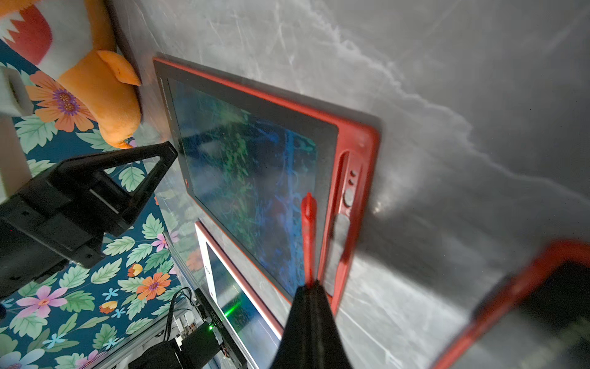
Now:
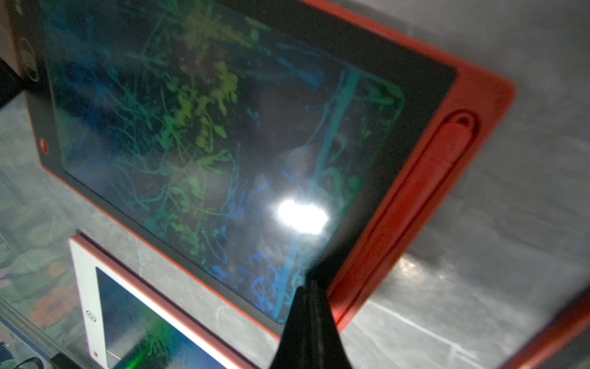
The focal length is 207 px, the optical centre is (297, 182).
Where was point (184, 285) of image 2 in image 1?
[243, 264]
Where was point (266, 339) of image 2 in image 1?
[284, 311]
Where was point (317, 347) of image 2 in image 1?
on the gripper
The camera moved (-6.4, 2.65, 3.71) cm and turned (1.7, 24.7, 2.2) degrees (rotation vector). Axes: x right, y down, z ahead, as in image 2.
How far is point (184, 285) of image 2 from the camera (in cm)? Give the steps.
Match in image 1: (243, 264)
Lens distortion: small, but non-square pixels can throw off triangulation
Depth by eye ≈ 13.3 cm
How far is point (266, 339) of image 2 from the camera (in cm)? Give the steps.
Match in image 1: (284, 311)
Lens distortion: small, but non-square pixels can throw off triangulation
Depth by eye ≈ 12.2 cm
